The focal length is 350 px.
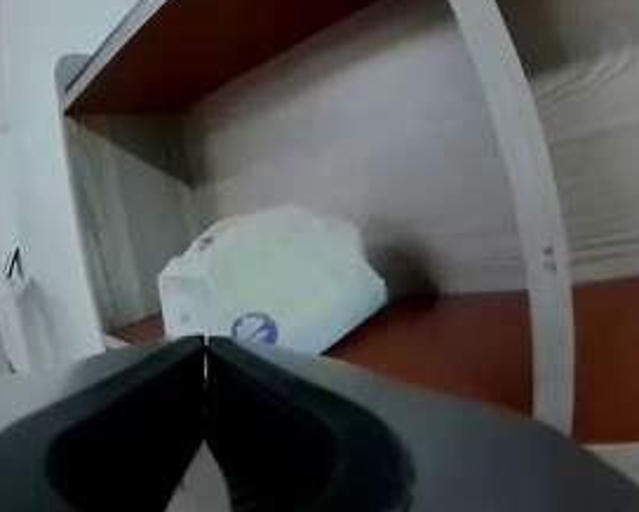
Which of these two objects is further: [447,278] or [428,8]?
[447,278]

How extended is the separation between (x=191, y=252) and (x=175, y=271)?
0.064 feet

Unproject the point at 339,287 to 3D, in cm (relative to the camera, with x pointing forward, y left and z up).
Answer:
(19.8, -1.1, -1.7)

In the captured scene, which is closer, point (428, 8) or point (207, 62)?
point (428, 8)

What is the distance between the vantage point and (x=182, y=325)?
0.207m

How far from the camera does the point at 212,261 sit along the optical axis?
0.591ft

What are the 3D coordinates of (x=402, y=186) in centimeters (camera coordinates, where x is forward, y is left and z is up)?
(24.6, -5.8, 4.6)

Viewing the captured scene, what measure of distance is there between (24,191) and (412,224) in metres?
1.119

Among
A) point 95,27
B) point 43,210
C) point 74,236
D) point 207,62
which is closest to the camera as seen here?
point 207,62

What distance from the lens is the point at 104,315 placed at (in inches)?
10.84

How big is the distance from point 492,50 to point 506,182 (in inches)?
5.61

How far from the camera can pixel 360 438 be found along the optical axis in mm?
65

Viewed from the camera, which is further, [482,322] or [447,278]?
[447,278]

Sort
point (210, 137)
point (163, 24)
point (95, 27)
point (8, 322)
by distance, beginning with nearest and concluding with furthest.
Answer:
point (163, 24), point (210, 137), point (95, 27), point (8, 322)

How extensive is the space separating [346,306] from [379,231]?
8.4 centimetres

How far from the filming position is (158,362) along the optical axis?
0.094m

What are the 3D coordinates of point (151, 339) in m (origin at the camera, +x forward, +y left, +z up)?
(0.252, 0.123, -0.068)

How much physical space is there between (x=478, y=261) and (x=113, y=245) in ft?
0.942

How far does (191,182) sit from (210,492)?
1.143 feet

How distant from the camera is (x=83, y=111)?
249 millimetres

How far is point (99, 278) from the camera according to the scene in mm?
272

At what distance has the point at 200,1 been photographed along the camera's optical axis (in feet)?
0.497

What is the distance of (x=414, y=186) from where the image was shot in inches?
9.54
